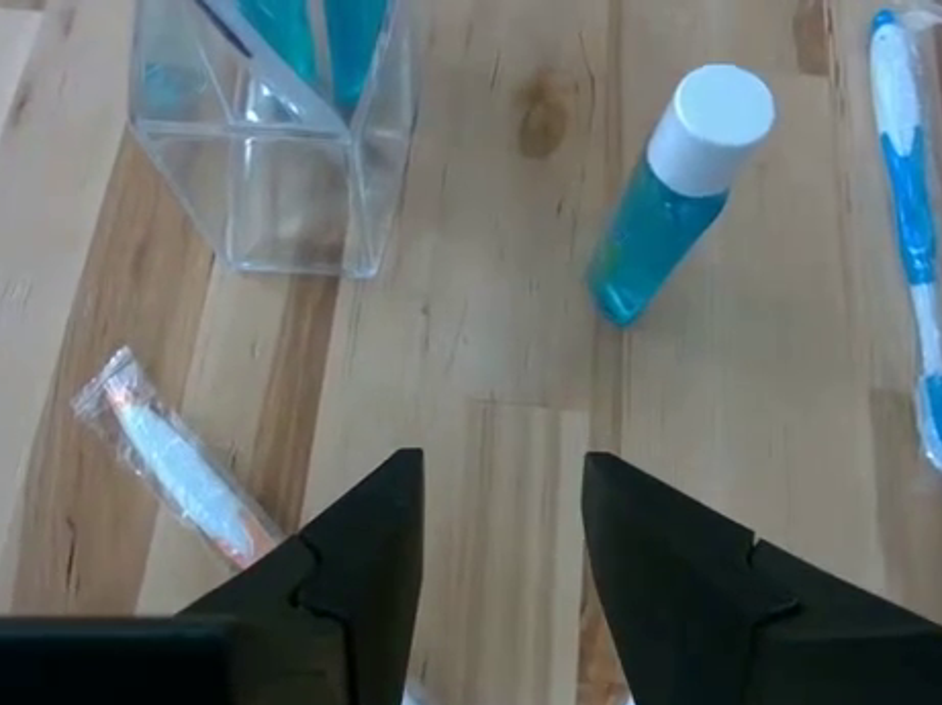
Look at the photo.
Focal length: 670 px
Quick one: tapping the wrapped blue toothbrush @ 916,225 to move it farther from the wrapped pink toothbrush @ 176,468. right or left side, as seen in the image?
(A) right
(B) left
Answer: (B) left
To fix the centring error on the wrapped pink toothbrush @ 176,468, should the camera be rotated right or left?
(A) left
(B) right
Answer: (A) left
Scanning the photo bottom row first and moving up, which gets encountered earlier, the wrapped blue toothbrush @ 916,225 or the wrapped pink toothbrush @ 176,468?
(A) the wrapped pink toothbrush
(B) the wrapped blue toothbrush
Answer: (A) the wrapped pink toothbrush
